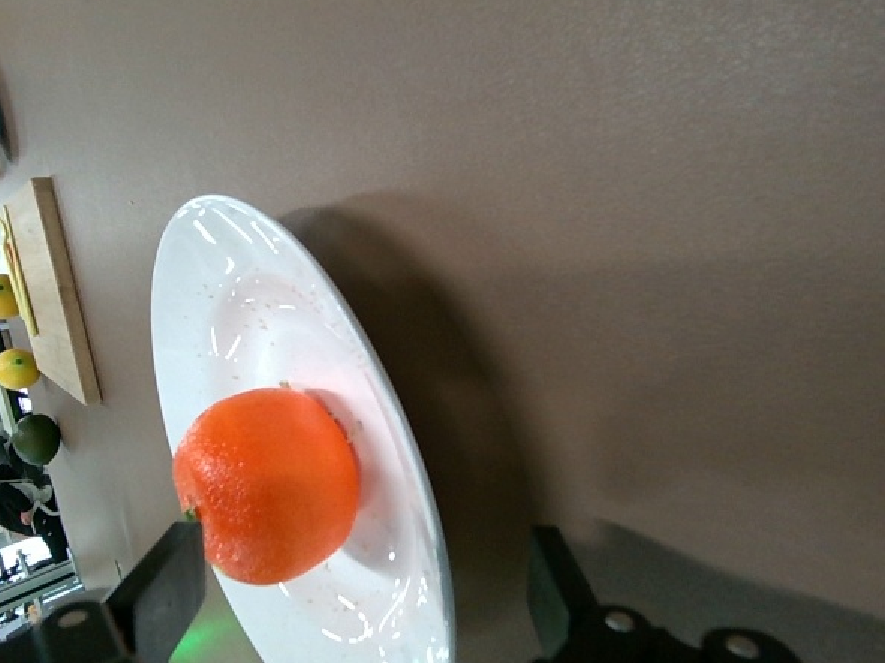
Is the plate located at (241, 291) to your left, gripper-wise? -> yes
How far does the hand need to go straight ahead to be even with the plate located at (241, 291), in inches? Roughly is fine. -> 4
